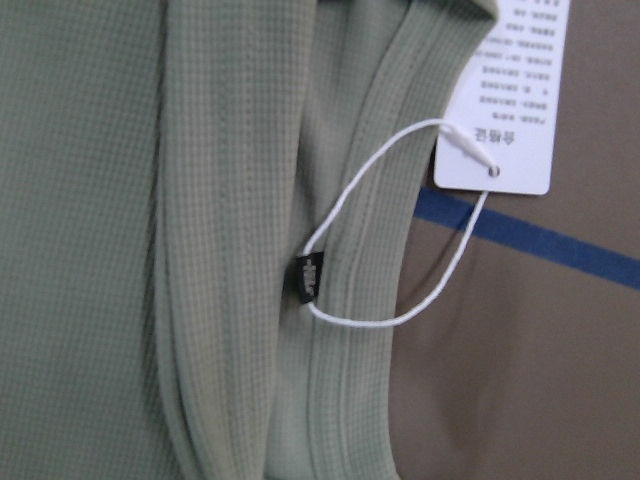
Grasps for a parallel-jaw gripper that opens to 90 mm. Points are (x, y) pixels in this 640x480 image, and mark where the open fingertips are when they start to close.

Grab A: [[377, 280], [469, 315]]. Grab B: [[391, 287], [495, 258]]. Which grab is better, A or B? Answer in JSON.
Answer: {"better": "A", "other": "slips"}

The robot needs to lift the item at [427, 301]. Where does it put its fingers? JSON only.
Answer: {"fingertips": [[400, 260], [458, 311]]}

